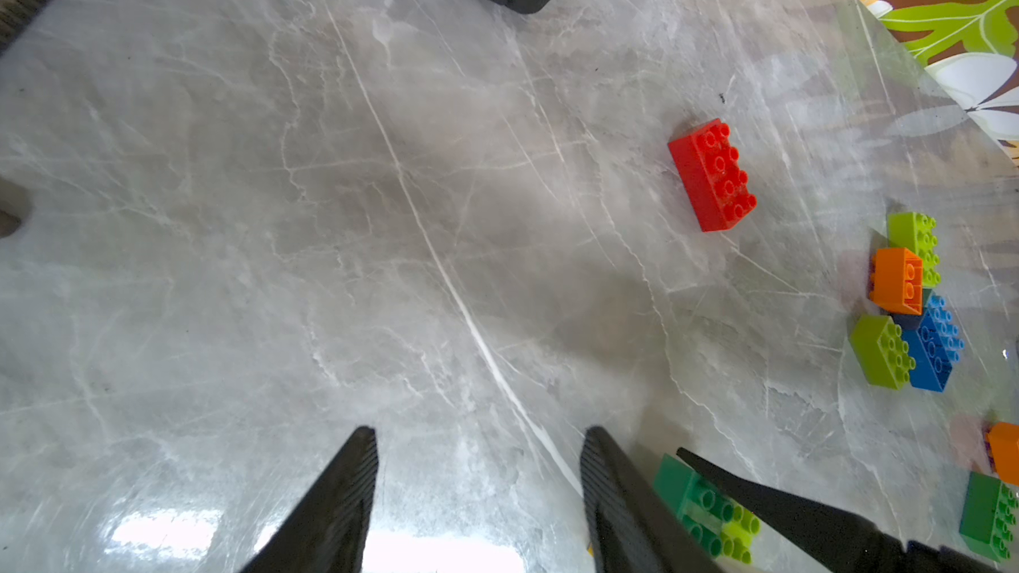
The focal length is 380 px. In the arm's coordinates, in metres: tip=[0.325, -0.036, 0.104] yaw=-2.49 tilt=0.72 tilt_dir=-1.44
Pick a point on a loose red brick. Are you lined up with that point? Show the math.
Loose red brick: pixel (712, 175)
Spot straight below the gripper: (398, 377)
Error right in the image ≈ 0.197 m
Error up in the image ≈ 0.108 m
Image right, in the arm's axes = (cos(yaw), sin(yaw)) = (cos(-2.49), sin(-2.49)) = (-0.795, -0.606)
Image up, in the arm's axes = (-sin(yaw), cos(yaw)) = (0.606, -0.795)
Move = error right × image right + error up × image up = 0.197 × (-0.795, -0.606) + 0.108 × (0.606, -0.795) = (-0.091, -0.205) m
Goal = tip + move = (0.325, -0.036) + (-0.091, -0.205) = (0.234, -0.241) m
Length of the move = √((-0.091)² + (-0.205)²) = 0.224 m
Lined up (within 0.02 m)? 0.224 ≥ 0.02, so no
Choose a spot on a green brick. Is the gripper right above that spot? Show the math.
Green brick: pixel (694, 498)
Spot straight below the gripper: (398, 377)
Error right in the image ≈ 0.139 m
Error up in the image ≈ -0.058 m
Image right, in the arm's axes = (cos(yaw), sin(yaw)) = (cos(-2.49), sin(-2.49)) = (-0.795, -0.606)
Image up, in the arm's axes = (-sin(yaw), cos(yaw)) = (0.606, -0.795)
Move = error right × image right + error up × image up = 0.139 × (-0.795, -0.606) + (-0.058) × (0.606, -0.795) = (-0.146, -0.038) m
Goal = tip + move = (0.325, -0.036) + (-0.146, -0.038) = (0.179, -0.074) m
Length of the move = √((-0.146)² + (-0.038)²) = 0.151 m
Lined up (within 0.02 m)? 0.151 ≥ 0.02, so no
